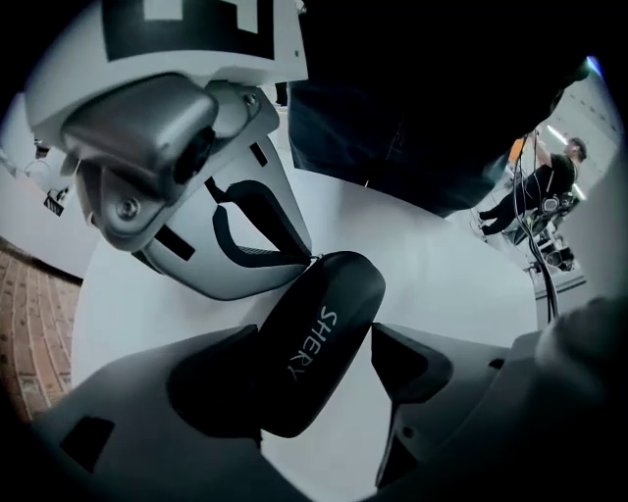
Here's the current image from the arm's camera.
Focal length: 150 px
* **larger camera distance point column 398, row 307 or point column 260, row 164:** point column 398, row 307
* **which nearer point column 190, row 260 vs point column 364, row 235:** point column 190, row 260
* **point column 438, row 232 range from camera:** 7.7 inches
* **point column 190, row 282-point column 354, row 235 closer to camera:** point column 190, row 282
